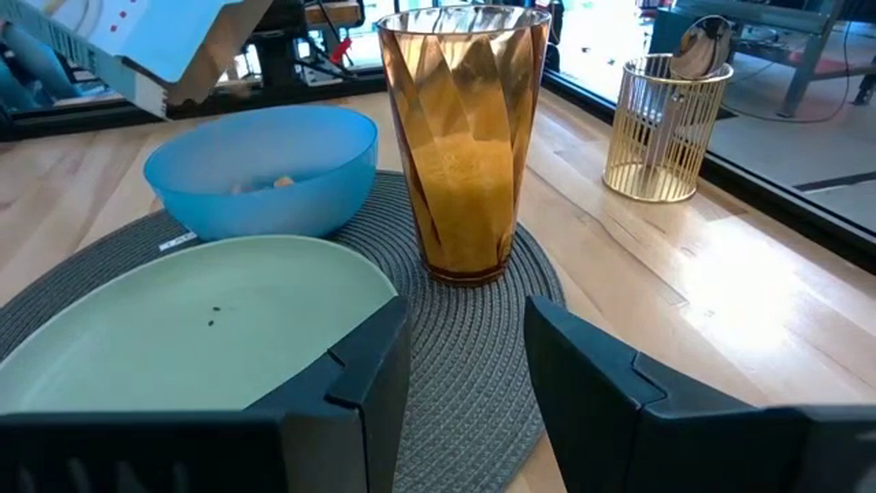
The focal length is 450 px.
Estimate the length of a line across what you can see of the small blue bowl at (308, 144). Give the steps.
Actual size ~ 16.7 cm
Edges: (145, 175), (374, 169)
Apparent size = sqrt((374 - 145)**2 + (175 - 169)**2) = 229 px
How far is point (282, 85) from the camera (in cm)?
65.5
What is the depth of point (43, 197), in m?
0.439
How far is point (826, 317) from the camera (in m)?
0.259
